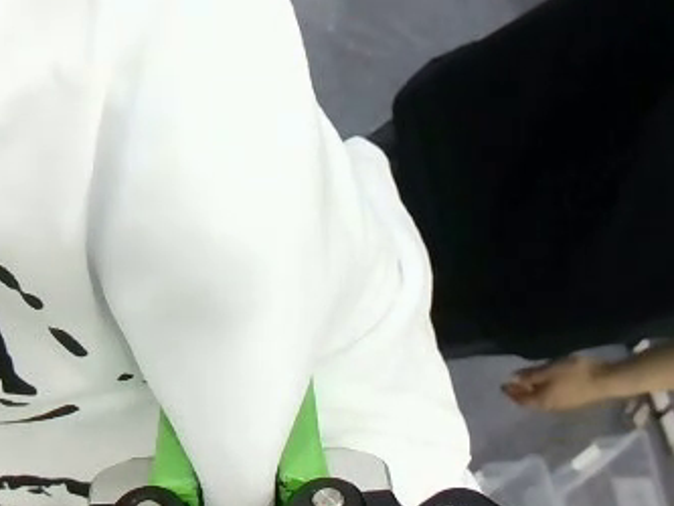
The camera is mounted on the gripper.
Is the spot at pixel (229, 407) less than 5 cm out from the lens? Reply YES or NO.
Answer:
NO
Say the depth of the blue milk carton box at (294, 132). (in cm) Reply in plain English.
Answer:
The camera can't see the blue milk carton box from here.
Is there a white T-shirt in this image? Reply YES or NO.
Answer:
YES
